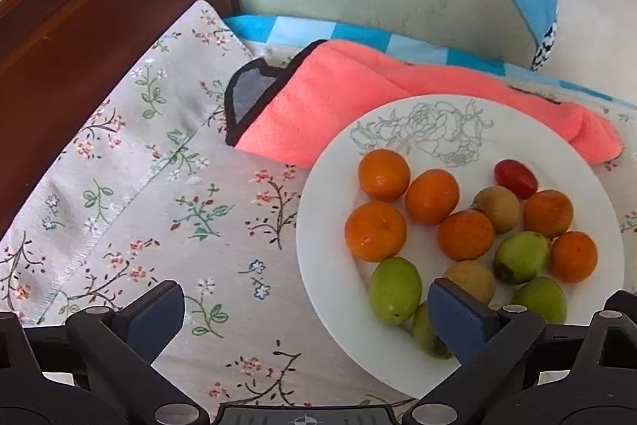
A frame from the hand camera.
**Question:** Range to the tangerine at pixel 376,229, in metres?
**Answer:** 0.226

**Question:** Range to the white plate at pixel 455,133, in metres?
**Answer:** 0.286

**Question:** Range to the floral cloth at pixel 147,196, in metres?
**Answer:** 0.292

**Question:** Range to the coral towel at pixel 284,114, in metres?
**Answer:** 0.287

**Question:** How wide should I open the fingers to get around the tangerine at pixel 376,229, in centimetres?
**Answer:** 3.3

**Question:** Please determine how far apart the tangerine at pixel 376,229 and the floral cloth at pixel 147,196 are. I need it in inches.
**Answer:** 6.4

